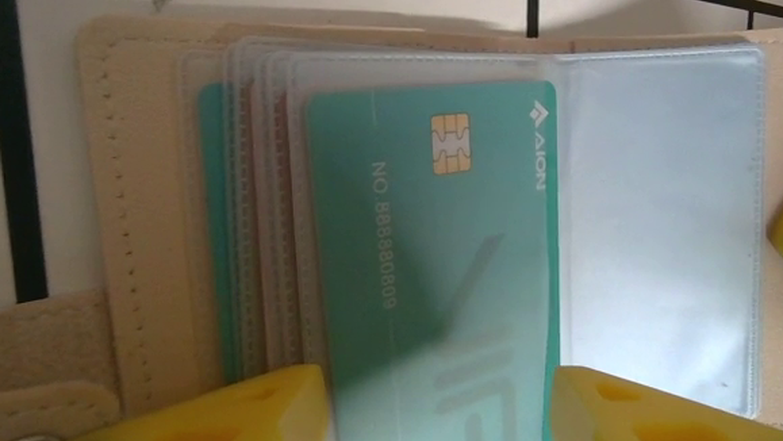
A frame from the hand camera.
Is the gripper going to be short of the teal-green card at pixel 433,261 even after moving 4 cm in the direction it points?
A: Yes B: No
B
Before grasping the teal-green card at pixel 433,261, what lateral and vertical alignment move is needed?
Left by 0.1 cm; up by 1.5 cm.
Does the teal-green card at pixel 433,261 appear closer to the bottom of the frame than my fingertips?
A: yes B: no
B
